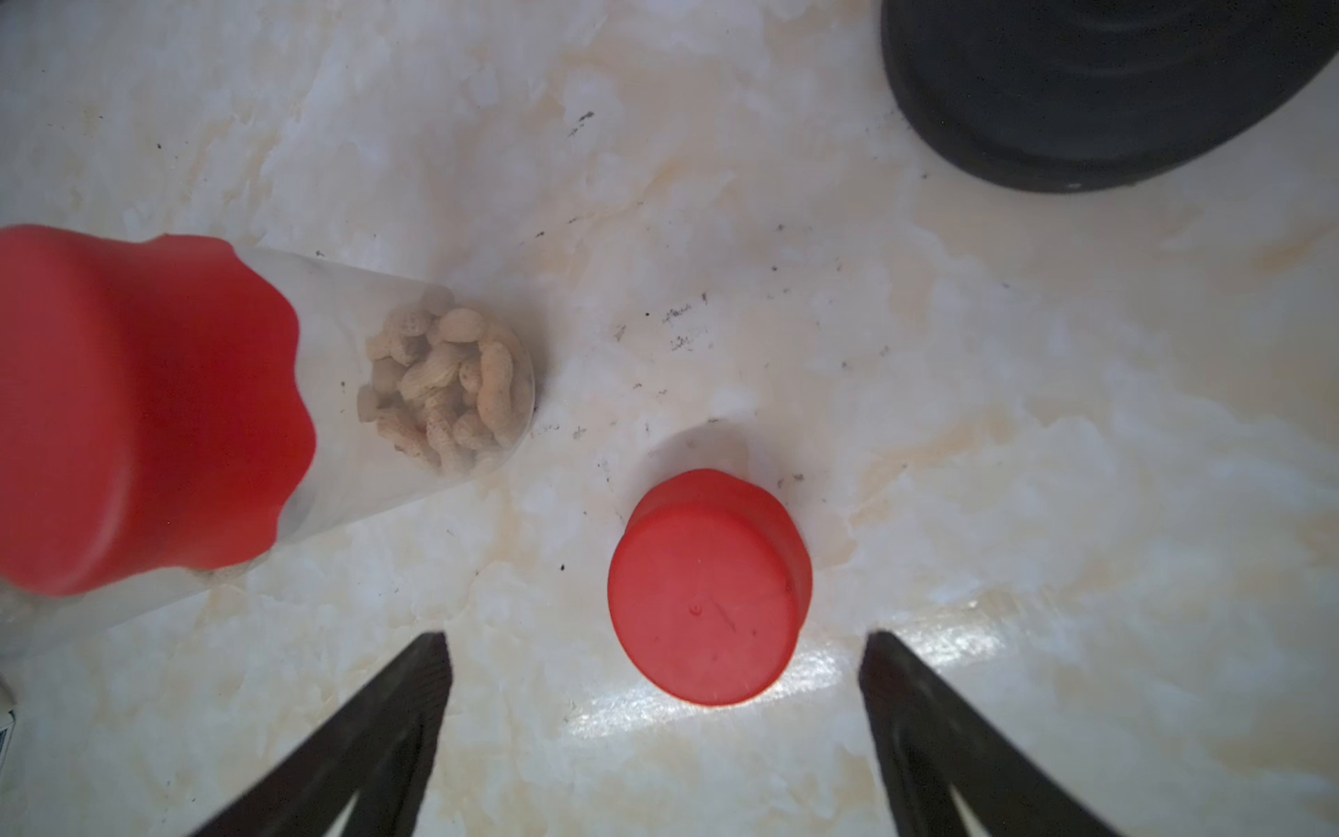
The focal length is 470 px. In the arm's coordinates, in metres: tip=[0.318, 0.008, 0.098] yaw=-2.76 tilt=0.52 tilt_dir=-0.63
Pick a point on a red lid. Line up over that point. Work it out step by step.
Red lid: pixel (708, 570)
Going straight down, the gripper lands at: (707, 569)
Gap right in the image ≈ 0.001 m
Gap up in the image ≈ 0.000 m
Image right, in the arm's axes = (cos(yaw), sin(yaw)) = (cos(-2.76), sin(-2.76)) = (-0.928, -0.372)
Image up, in the arm's axes = (-sin(yaw), cos(yaw)) = (0.372, -0.928)
Move = gap right * image right + gap up * image up = 0.001 * (-0.928, -0.372) + 0.000 * (0.372, -0.928) = (-0.001, 0.000) m
New position = tip + move = (0.318, 0.008) + (-0.001, 0.000) = (0.317, 0.008) m
Distance to move = sqrt((-0.001)^2 + 0.000^2) = 0.001 m
Lined up to begin with (within 0.02 m)? 0.001 < 0.02, so yes
